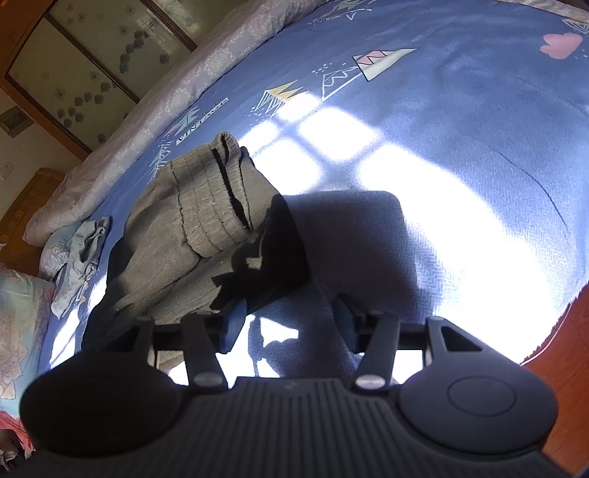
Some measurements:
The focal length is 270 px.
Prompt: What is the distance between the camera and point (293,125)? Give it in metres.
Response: Around 0.309 metres

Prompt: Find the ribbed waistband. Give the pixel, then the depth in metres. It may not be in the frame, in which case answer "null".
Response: (220,191), 0.229 metres

